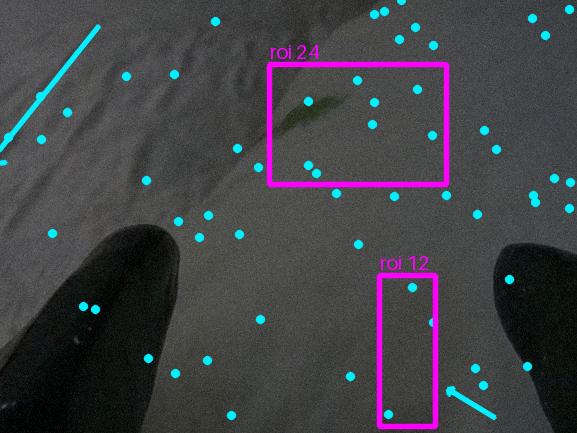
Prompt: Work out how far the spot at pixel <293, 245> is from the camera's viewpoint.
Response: 17.4 cm, roughly.

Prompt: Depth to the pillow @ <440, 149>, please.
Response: Approximately 18.5 cm.

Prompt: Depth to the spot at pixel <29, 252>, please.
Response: It's roughly 35.0 cm from the lens.

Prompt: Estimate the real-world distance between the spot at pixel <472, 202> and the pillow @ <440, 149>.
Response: They're about 3.0 cm apart.

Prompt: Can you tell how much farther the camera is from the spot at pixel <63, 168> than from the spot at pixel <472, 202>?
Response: by 27.8 cm

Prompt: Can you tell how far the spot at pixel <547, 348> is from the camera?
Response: That's 8.3 cm.

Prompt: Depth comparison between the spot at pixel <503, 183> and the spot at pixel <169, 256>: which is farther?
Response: It's the spot at pixel <503, 183>.

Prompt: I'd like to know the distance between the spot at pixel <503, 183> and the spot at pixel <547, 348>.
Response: Looks like 9.3 cm.

